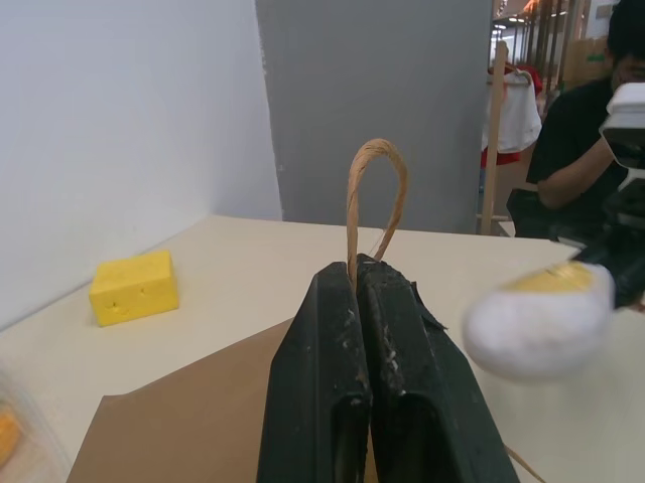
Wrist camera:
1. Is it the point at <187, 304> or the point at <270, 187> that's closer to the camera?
The point at <187, 304>.
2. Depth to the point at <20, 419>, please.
0.345 meters.
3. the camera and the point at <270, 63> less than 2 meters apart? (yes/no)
Yes.
